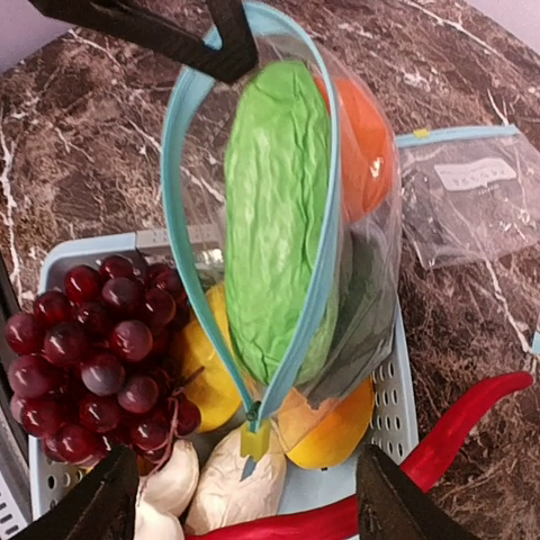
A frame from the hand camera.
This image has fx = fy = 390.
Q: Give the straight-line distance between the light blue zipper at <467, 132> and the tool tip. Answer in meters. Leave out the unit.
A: 0.373
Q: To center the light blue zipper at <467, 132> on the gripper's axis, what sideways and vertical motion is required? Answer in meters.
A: 0.220 right, 0.072 up
